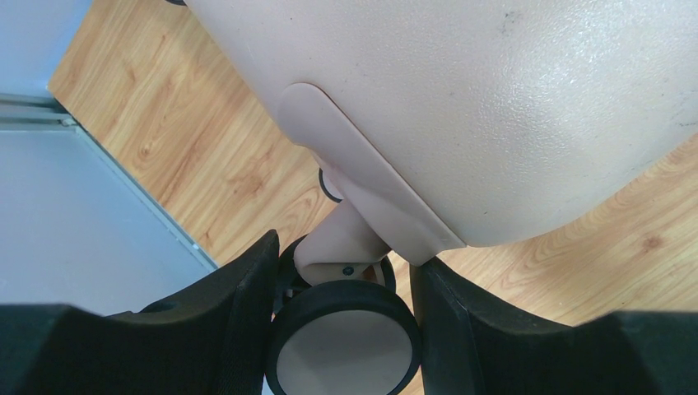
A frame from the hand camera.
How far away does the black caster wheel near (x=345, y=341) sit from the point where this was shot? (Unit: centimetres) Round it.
11 centimetres.
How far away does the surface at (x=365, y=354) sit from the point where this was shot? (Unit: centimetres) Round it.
12 centimetres.
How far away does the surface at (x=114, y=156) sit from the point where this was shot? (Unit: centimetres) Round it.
43 centimetres.
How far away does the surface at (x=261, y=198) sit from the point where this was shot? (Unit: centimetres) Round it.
40 centimetres.
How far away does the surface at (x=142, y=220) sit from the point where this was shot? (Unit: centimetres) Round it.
47 centimetres.
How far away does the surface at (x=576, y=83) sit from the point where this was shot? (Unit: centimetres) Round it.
8 centimetres.
